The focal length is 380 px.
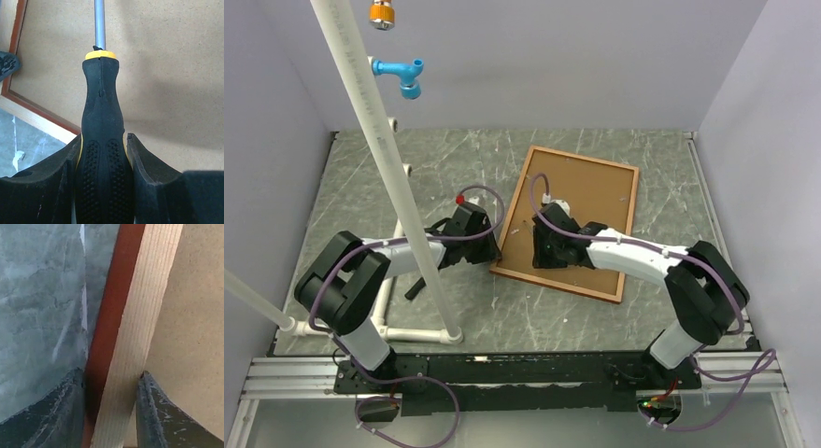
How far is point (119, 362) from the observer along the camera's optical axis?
135mm

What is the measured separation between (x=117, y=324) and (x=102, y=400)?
0.028 m

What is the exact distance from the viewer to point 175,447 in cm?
7.6

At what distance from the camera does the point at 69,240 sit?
0.134m

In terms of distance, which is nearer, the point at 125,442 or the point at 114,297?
the point at 114,297

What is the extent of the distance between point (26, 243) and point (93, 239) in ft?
0.078

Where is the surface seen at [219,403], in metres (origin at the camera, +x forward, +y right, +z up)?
(0.178, 0.050, -0.031)

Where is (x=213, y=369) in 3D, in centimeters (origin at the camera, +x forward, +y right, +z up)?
(17.0, 4.6, -1.5)

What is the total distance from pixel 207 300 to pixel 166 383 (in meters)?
0.039

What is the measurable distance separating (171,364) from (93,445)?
1.80 inches

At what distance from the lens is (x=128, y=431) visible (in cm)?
15.9

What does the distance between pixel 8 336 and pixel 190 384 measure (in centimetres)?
8.0

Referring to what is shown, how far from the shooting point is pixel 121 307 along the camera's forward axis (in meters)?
0.132

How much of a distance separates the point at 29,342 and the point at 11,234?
0.038 m

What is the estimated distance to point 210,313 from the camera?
159 millimetres

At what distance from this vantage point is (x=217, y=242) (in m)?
0.149

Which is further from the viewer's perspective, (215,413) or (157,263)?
(215,413)

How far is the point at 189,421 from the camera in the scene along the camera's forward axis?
9.4 centimetres

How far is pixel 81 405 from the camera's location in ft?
0.447

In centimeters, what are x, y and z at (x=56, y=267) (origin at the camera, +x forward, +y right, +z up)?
(13.5, -1.9, 2.4)
